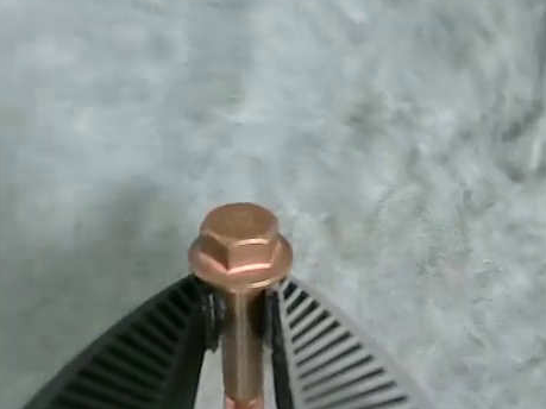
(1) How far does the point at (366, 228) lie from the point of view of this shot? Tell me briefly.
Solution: Close to 16.5cm.
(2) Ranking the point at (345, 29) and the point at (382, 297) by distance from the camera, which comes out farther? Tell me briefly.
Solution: The point at (382, 297), by depth.
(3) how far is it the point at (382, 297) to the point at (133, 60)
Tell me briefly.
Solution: Estimated: 10.5cm.
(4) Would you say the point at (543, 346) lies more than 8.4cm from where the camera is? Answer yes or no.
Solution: Yes.
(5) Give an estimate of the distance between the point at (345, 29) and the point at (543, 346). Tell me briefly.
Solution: Approximately 11.6cm.
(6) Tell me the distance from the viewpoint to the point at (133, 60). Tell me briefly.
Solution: The point at (133, 60) sits about 15.2cm away.
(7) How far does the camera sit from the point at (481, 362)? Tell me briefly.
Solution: I'd say 17.8cm.
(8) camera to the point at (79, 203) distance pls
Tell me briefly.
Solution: It's 17.1cm away.
